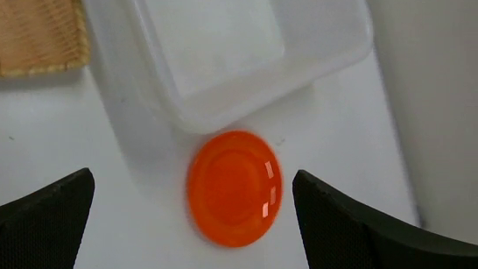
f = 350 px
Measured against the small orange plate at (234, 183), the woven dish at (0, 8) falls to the left in the image.
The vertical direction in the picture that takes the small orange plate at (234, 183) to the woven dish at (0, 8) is up.
